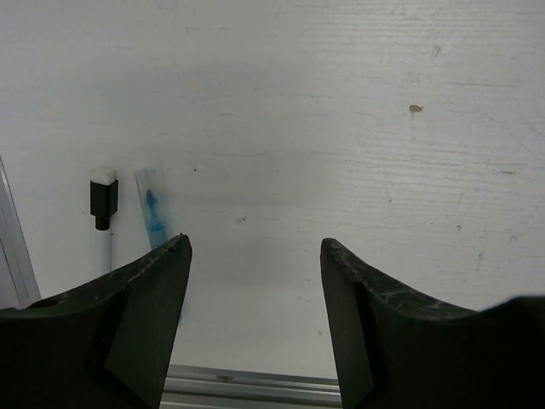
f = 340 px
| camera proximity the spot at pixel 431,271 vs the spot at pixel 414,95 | the spot at pixel 414,95 |
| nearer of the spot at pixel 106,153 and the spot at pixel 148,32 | the spot at pixel 148,32 |
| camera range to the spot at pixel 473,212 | 201 mm |
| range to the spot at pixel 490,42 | 166 mm |
